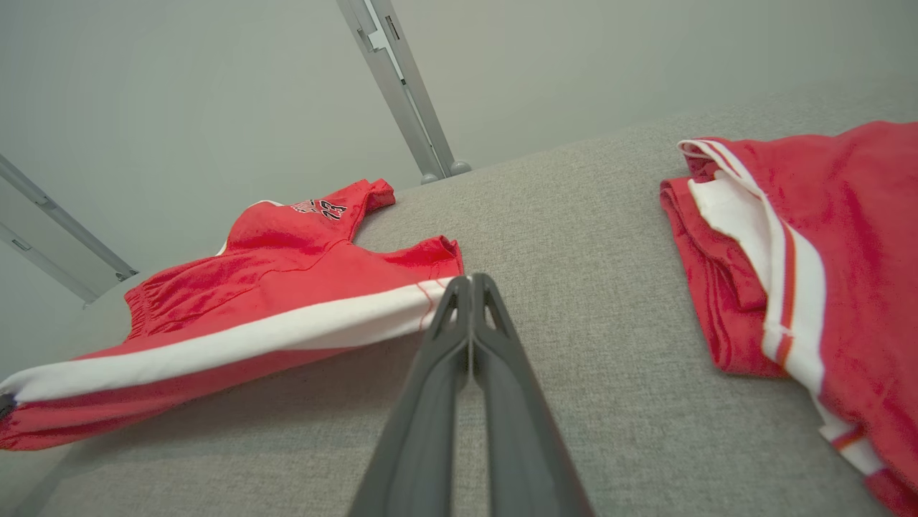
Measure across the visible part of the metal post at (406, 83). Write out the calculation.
Actual span ~ 7.6 cm
Opposite edges: (382, 95), (421, 77)
Apparent span = sqrt((421 - 382)**2 + (95 - 77)**2) = 43 px
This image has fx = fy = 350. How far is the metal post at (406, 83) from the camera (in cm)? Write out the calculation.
Distance = focal length * actual span / apparent span = 350 * 7.6 / 43 = 61.9 cm
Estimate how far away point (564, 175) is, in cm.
28.4
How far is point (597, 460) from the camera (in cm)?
12.8
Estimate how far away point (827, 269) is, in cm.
12.6
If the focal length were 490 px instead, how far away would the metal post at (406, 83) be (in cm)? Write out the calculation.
Distance = focal length * actual span / apparent span = 490 * 7.6 / 43 = 86.6 cm
